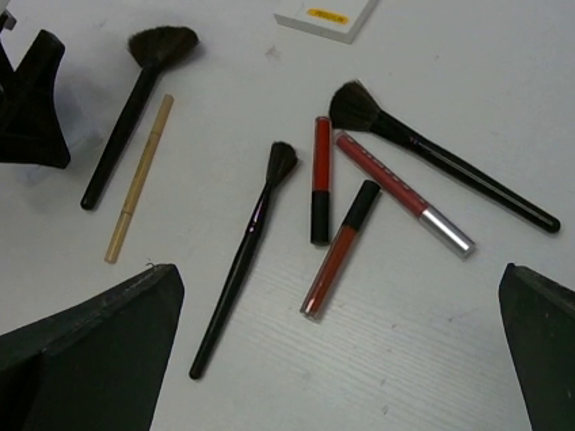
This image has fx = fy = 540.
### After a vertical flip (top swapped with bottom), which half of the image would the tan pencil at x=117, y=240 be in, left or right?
left

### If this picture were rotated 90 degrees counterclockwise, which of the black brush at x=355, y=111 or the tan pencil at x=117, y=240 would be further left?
the black brush

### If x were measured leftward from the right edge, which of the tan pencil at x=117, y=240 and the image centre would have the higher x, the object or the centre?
the object

